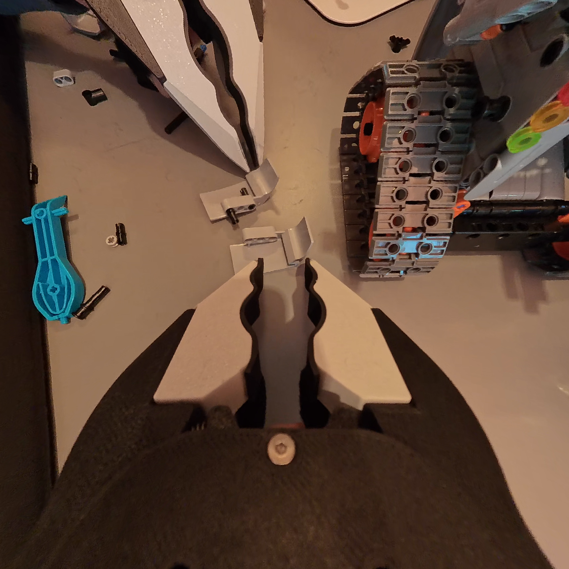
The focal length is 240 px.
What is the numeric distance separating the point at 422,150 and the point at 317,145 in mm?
104

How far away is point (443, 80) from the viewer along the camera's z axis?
0.102 metres

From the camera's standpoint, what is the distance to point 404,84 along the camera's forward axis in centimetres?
10.2

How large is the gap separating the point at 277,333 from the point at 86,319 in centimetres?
12.5

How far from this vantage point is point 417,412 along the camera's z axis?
0.060 meters

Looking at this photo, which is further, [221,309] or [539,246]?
[539,246]

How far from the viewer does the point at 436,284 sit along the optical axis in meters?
0.157

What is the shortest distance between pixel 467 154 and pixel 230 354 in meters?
0.133

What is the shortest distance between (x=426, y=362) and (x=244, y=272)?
8.3 centimetres

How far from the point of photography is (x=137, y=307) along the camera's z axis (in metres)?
0.157

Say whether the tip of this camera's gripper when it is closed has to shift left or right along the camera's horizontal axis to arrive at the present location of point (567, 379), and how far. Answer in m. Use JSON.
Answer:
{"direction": "right", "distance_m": 0.165}

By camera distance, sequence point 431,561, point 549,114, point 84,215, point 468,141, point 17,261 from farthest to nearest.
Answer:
point 84,215, point 17,261, point 468,141, point 549,114, point 431,561

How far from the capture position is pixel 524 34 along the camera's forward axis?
76mm

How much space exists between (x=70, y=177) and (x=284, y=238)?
6.93 inches

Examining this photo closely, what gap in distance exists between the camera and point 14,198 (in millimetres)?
167

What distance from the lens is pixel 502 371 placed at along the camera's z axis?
141mm

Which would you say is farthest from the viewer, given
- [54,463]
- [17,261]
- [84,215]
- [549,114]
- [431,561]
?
[84,215]

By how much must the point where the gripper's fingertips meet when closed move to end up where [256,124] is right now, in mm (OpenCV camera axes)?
(-19, -89, 3)

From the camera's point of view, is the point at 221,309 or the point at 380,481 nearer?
the point at 380,481

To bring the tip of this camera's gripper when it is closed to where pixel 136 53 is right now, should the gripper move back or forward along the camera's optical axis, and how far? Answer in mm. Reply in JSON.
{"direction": "back", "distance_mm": 32}

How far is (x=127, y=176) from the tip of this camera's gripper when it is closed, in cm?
14.4

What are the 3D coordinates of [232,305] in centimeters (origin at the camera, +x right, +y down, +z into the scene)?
(-2.1, 0.8, 9.5)

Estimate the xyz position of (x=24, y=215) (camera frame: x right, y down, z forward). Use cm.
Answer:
(-18.1, -4.9, 16.7)

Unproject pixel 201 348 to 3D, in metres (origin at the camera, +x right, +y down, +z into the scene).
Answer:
(-0.027, 0.021, 0.076)

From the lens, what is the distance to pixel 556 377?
0.458 ft

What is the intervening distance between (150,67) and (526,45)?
0.522 ft

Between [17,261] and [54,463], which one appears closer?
[54,463]
